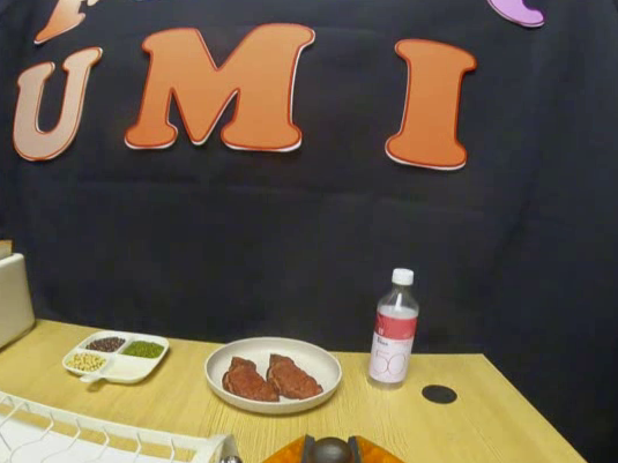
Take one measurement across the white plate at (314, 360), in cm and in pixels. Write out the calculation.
Physical span ≈ 18.4 cm
Edges: (206, 375), (341, 375)
Apparent span = 341 - 206 = 135 px
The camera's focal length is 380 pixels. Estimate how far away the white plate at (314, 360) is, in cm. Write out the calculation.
Distance = focal length × physical span / apparent span = 380 × 18.4 / 135 = 51.8 cm
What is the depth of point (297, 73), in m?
0.554
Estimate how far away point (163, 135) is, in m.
0.579
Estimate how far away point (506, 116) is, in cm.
57.1
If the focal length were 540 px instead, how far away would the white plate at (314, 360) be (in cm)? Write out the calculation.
Distance = focal length × physical span / apparent span = 540 × 18.4 / 135 = 73.6 cm
